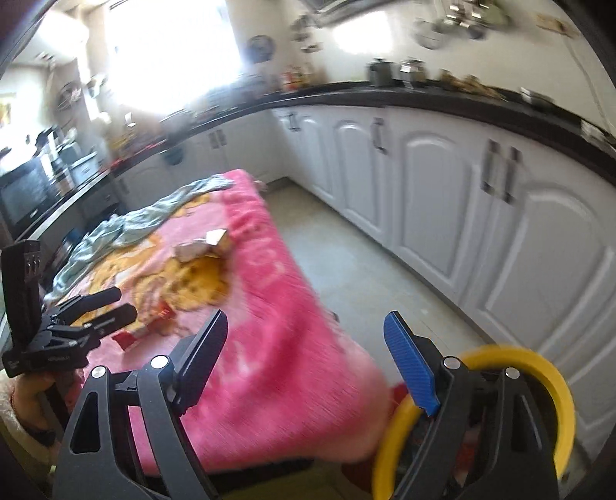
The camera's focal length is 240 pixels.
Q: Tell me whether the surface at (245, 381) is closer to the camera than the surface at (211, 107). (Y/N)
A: Y
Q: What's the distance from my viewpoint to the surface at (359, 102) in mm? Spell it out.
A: Six hundred seventy-four millimetres
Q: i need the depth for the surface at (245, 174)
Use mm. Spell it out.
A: Seven hundred seven millimetres
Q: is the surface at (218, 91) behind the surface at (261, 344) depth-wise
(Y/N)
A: Y
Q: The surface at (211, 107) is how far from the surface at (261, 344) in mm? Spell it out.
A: Two thousand one hundred ninety-seven millimetres
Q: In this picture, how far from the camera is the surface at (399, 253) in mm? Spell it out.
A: Nine hundred seventeen millimetres
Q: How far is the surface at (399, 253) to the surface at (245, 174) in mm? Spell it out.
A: Six hundred sixty-three millimetres
